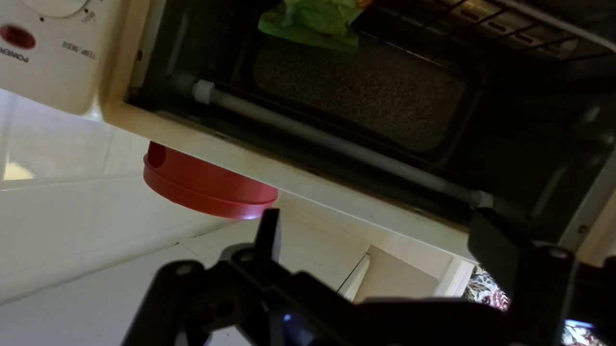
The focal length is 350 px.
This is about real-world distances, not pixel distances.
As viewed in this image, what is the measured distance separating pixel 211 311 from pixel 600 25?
0.304m

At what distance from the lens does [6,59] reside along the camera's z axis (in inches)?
6.76

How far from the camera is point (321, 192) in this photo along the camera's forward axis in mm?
193

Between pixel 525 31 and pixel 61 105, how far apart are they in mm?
290

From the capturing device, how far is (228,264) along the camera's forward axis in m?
0.113

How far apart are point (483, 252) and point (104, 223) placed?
47.6 centimetres

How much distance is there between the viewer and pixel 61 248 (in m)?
0.429

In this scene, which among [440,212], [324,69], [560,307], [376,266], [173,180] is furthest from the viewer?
[376,266]

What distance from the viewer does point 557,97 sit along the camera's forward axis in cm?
26.0

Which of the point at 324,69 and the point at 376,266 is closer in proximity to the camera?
the point at 324,69

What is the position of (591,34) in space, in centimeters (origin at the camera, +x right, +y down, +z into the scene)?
(14.6, -7.3, 18.4)

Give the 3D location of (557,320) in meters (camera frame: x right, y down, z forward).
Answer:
(0.055, 0.033, 0.079)

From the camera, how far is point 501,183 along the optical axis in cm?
29.4

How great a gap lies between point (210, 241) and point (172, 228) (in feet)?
0.319

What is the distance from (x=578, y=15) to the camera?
246 millimetres

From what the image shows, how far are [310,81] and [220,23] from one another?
140mm

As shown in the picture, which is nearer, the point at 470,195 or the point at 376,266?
the point at 470,195

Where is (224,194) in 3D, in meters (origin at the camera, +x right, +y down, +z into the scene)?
(-0.068, 0.015, 0.279)

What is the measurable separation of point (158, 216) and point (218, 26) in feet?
1.256

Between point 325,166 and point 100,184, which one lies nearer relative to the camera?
point 325,166

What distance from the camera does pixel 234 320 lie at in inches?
4.54

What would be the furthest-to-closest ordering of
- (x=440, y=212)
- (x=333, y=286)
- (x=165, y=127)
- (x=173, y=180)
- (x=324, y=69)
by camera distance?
(x=333, y=286) > (x=324, y=69) > (x=173, y=180) > (x=440, y=212) > (x=165, y=127)

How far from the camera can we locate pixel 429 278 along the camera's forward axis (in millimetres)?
865
